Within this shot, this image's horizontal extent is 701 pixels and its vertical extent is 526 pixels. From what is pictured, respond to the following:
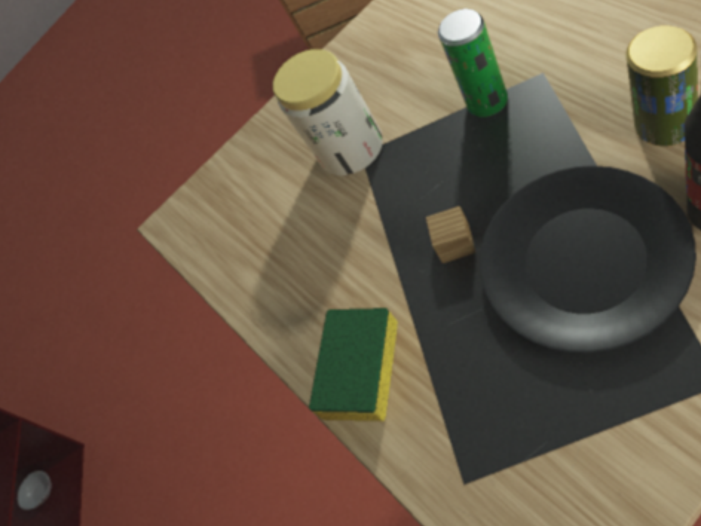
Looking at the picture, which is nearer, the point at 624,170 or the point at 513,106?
the point at 624,170

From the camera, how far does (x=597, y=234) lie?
29.71 inches

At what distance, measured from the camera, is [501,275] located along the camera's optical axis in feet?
2.51

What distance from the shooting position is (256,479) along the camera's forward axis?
5.846ft

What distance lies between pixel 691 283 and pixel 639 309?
5.9 cm

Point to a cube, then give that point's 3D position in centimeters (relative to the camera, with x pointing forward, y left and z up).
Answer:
(450, 235), at (78.1, -10.6, 2.9)

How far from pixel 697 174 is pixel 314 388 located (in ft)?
1.37

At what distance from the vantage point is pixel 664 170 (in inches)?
30.06

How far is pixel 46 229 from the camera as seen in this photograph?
2495 mm

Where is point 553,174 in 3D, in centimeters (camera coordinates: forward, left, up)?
(79.1, -22.0, 9.5)

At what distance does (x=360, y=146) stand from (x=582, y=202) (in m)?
0.27

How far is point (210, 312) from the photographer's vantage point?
2069 millimetres

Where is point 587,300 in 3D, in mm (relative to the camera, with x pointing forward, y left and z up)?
(726, -233, -38)

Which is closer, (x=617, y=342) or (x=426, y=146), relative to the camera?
(x=617, y=342)

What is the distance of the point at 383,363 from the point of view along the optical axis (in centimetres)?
75.7

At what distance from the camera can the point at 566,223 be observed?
0.77 metres

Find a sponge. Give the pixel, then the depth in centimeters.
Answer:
[354,364], 75.8 centimeters

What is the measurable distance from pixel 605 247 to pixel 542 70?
0.27 m

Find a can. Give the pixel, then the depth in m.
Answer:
(473, 63), 0.805 m
